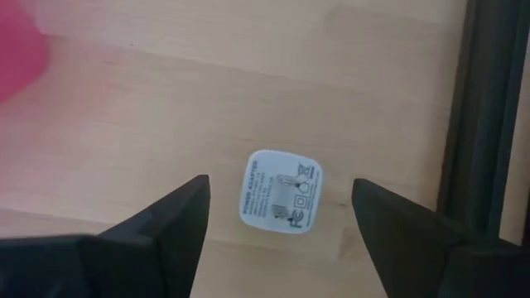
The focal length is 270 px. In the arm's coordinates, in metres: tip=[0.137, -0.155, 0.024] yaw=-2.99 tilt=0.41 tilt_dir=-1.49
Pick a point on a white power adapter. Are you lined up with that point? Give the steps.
White power adapter: at (281, 192)
Where the gripper would land: (283, 187)
Offset right in the image ≈ 0.000 m
Offset up in the image ≈ -0.002 m
Image right, in the arm's axes = (cos(yaw), sin(yaw)) = (cos(-2.99), sin(-2.99)) = (-0.989, -0.151)
Image up, in the arm's axes = (-sin(yaw), cos(yaw)) = (0.151, -0.989)
Move = offset right × image right + offset up × image up = 0.000 × (-0.989, -0.151) + (-0.002) × (0.151, -0.989) = (0.000, 0.002) m
Goal = tip + move = (0.137, -0.155) + (0.000, 0.002) = (0.137, -0.153) m
Distance to move = √(0.000² + 0.002²) = 0.002 m
Lined up (within 0.02 m)? 0.002 < 0.02, so yes
